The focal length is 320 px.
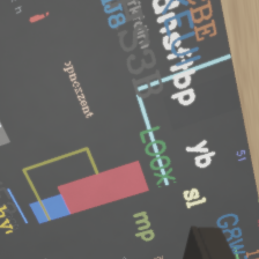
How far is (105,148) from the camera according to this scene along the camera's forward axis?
183mm

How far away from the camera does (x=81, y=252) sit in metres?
0.21

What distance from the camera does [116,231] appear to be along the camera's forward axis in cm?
20.4

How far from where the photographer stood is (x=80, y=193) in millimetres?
192

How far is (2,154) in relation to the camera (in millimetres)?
178

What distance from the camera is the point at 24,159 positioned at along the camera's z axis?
0.18 metres

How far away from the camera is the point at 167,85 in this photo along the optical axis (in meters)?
0.17

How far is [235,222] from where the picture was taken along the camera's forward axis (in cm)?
20.9
